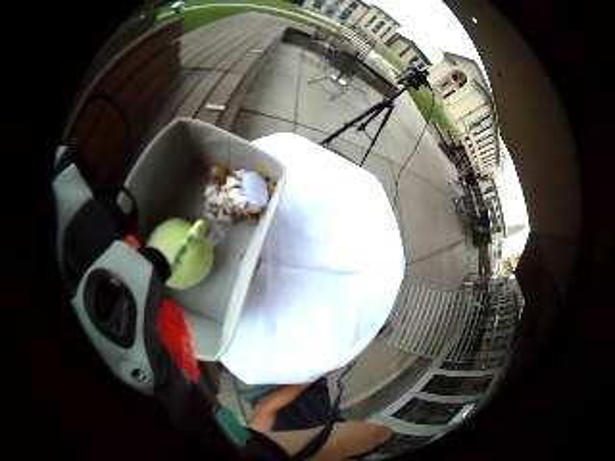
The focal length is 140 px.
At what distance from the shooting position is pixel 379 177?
175.9 cm

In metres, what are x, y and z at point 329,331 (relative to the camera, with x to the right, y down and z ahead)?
(0.051, 0.326, 0.363)

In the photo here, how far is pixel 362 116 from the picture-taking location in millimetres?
739

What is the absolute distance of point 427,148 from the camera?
3.01 m

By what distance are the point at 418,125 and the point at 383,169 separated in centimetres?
335.6

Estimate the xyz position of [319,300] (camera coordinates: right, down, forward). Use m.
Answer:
(0.022, 0.223, 0.378)

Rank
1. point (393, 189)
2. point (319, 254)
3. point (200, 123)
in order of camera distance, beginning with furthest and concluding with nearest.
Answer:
1. point (393, 189)
2. point (319, 254)
3. point (200, 123)

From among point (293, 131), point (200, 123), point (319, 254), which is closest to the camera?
point (200, 123)

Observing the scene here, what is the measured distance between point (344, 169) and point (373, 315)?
533mm

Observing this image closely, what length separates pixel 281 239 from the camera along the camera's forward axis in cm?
36.5

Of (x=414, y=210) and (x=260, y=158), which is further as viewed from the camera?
(x=414, y=210)

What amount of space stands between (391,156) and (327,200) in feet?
7.20

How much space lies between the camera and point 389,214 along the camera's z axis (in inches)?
21.93

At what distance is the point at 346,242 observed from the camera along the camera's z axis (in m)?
0.45

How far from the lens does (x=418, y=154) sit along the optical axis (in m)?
2.56

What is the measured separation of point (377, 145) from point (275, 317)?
93.40 inches

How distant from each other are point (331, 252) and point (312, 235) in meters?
0.08

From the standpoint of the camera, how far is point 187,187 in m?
0.25

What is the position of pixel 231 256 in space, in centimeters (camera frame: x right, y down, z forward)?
(-16.8, 7.3, 27.4)

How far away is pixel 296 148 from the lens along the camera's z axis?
40.8 centimetres

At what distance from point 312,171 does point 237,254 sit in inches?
12.06

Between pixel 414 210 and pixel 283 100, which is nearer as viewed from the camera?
pixel 283 100

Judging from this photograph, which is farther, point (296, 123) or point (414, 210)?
point (414, 210)
